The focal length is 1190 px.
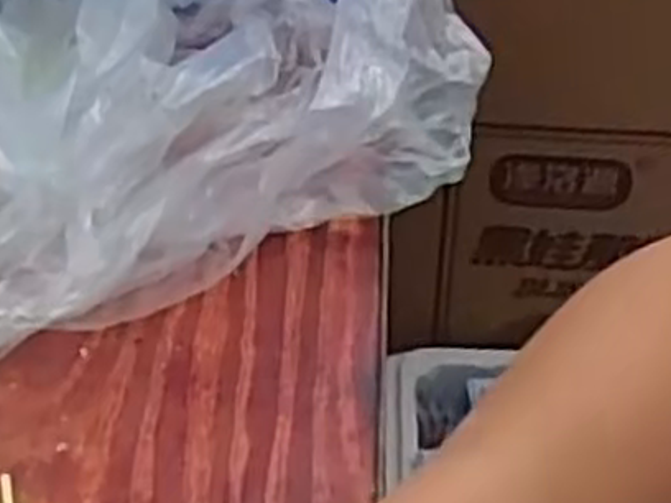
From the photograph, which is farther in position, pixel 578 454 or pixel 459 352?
pixel 459 352

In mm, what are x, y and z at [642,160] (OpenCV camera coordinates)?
(238, -72, 943)

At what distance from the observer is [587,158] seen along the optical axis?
94.8 centimetres

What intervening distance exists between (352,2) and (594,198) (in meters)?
0.47

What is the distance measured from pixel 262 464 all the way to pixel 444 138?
0.666ft

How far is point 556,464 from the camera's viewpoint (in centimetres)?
30.3

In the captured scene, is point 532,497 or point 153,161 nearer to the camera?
point 532,497

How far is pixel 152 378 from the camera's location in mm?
515

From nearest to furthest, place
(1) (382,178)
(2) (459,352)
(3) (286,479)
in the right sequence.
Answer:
(3) (286,479)
(1) (382,178)
(2) (459,352)

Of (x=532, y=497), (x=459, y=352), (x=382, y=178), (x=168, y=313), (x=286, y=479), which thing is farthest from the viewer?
(x=459, y=352)

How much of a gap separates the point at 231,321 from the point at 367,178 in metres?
0.11

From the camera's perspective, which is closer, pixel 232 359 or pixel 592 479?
pixel 592 479

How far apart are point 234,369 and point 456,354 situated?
564 mm

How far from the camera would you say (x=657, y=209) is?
38.50 inches

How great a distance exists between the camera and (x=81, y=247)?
52.1 cm

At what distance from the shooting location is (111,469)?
0.48 meters

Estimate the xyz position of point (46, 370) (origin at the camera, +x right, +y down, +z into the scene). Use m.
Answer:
(-0.126, 0.052, 0.514)

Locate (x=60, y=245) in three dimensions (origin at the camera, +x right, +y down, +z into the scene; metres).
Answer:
(-0.121, -0.003, 0.514)

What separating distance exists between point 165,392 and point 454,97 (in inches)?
8.19

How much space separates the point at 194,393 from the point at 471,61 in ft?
0.75

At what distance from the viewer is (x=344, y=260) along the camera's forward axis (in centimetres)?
57.9

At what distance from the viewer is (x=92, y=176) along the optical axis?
52.6 centimetres

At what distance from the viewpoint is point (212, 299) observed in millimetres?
547
